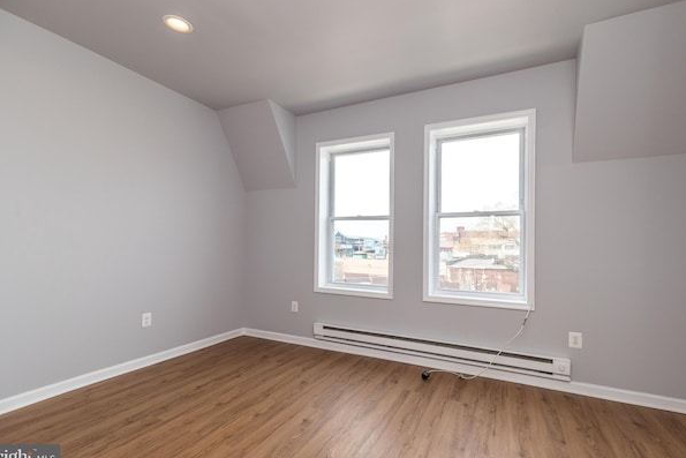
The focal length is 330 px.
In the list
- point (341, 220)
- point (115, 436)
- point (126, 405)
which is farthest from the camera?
point (341, 220)

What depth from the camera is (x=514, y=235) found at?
9.59 feet

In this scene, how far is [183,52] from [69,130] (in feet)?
3.45

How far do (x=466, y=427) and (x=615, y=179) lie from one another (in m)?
2.12

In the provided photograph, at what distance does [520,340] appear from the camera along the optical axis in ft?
9.00

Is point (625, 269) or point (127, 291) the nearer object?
point (625, 269)

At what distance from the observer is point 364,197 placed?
12.1 ft

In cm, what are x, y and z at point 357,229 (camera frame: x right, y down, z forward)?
(17, 0, 372)

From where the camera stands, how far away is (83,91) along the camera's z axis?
2.64 metres

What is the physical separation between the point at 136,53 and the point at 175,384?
2.68m

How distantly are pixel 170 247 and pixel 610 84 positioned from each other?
3945 mm

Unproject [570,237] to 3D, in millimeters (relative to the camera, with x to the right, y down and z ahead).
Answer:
(1815, 63, 2610)

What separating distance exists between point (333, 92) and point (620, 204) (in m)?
2.63

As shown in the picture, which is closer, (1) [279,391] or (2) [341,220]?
(1) [279,391]

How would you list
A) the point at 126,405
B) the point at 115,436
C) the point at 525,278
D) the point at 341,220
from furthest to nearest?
the point at 341,220 > the point at 525,278 > the point at 126,405 > the point at 115,436

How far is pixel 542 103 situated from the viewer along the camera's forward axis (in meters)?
2.70

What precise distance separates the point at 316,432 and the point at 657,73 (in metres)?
3.22

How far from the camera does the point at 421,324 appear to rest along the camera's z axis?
10.3ft

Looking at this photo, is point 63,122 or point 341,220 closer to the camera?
point 63,122

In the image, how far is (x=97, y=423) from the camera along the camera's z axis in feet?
7.01

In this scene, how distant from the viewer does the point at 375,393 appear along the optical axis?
2569 mm

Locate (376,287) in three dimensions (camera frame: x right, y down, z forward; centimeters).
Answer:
(36, 62, 352)

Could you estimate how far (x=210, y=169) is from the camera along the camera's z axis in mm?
3750
